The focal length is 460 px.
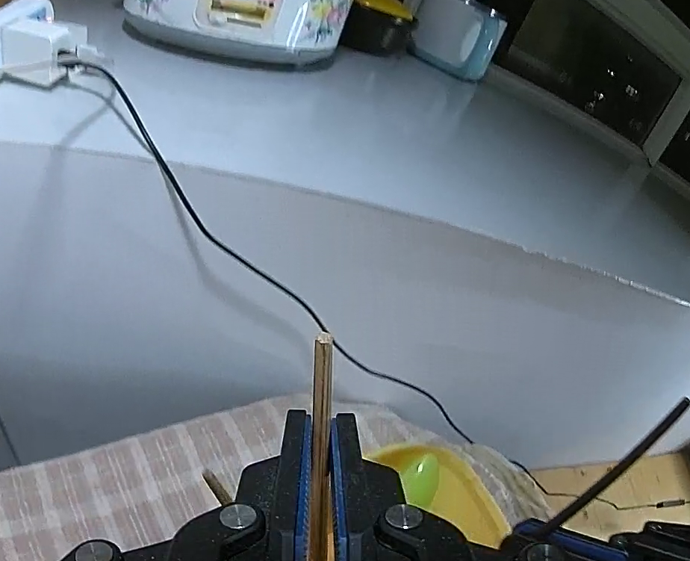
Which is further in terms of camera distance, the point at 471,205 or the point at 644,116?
the point at 644,116

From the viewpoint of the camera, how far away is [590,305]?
0.41m

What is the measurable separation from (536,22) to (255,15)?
2.827 ft

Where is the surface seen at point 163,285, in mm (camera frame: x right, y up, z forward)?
(-136, -3, 329)

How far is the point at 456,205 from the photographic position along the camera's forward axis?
351mm

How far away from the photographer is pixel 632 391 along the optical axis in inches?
22.77

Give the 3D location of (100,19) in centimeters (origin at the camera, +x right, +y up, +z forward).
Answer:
(-30.1, 33.8, 45.4)

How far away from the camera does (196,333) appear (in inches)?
14.56

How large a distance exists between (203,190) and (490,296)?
0.810 feet

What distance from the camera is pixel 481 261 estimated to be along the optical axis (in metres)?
0.35

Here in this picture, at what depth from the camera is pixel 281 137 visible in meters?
0.33

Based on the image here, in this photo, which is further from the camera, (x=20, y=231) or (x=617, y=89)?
(x=617, y=89)

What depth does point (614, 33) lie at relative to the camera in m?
0.93

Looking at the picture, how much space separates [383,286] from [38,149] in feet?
0.88

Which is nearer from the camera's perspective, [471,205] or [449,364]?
[471,205]

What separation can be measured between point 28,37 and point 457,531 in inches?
15.11

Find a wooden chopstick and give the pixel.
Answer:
(320, 376)

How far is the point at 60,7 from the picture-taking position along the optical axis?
1.531 feet
